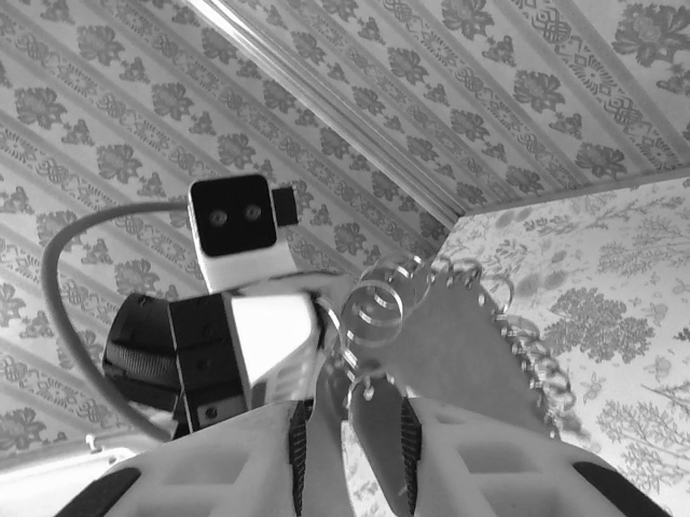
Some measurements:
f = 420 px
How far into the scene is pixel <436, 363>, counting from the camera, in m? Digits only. 0.153
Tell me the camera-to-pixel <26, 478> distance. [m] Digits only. 0.292
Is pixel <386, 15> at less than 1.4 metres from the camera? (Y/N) Y
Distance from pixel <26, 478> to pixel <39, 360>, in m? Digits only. 0.445
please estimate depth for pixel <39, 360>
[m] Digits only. 0.653
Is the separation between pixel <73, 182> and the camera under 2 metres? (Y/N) Y
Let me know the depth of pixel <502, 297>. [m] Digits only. 0.598
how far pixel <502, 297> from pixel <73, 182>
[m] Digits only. 0.692
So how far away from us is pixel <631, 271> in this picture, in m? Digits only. 0.451
